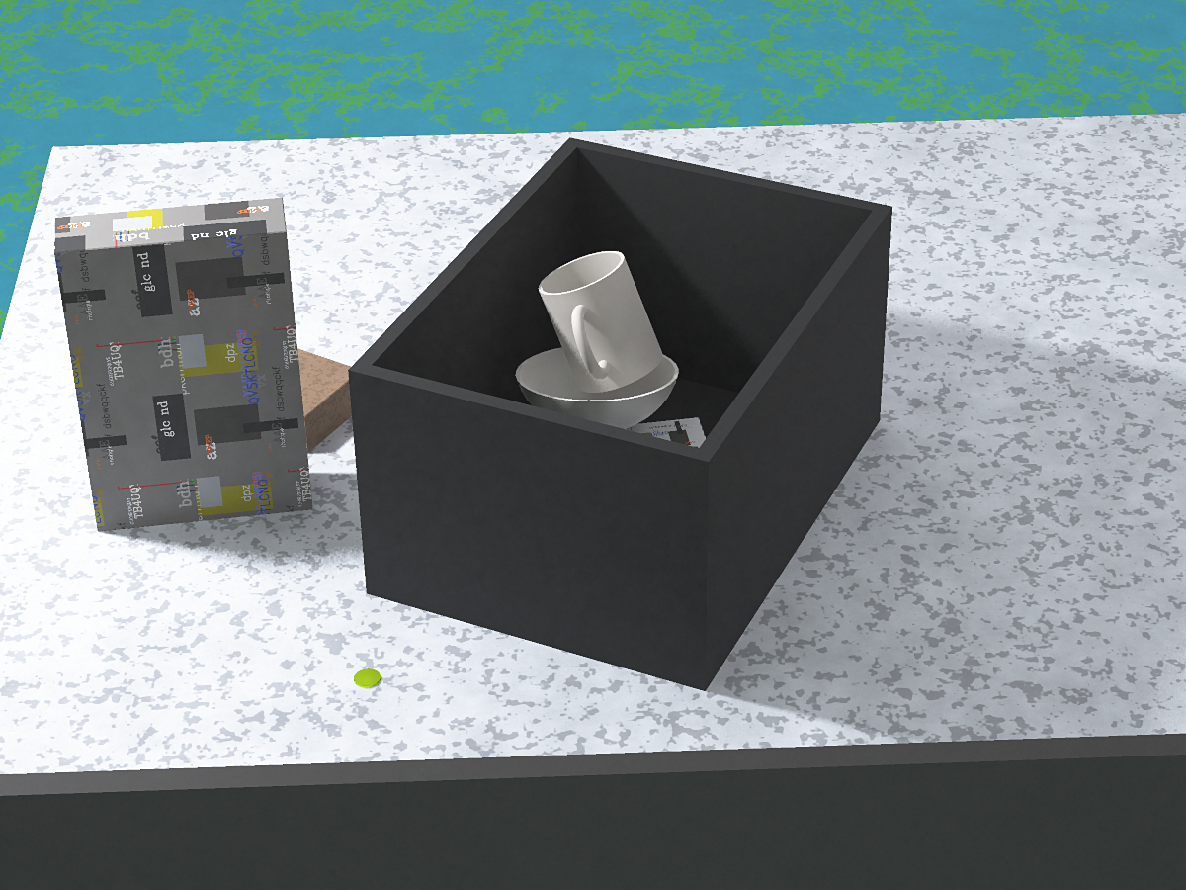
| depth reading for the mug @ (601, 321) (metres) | 2.16 |
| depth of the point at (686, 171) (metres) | 2.26 |
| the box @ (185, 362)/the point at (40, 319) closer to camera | box @ (185, 362) |
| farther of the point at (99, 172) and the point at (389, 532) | point at (99, 172) |
